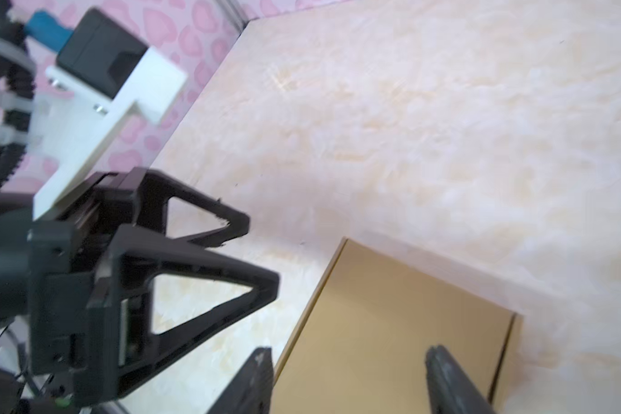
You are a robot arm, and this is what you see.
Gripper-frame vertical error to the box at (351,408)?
Down 14.1 centimetres
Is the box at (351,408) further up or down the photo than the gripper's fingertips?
Down
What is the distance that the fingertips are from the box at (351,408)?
About 15.6 centimetres
